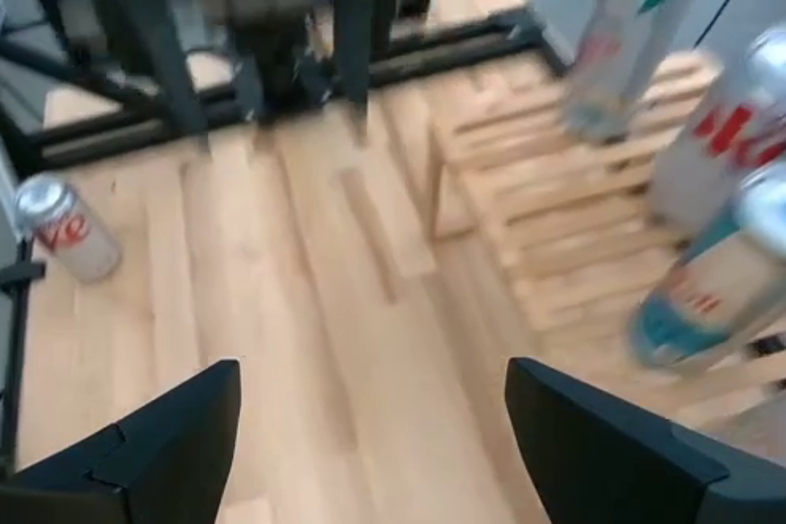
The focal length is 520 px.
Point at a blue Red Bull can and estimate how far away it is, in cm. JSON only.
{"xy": [759, 264], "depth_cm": 22.0}
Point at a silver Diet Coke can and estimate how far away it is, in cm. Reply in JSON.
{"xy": [626, 42], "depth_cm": 34.1}
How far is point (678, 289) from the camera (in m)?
0.27
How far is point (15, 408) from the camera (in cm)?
53.5
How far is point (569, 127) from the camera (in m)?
0.42
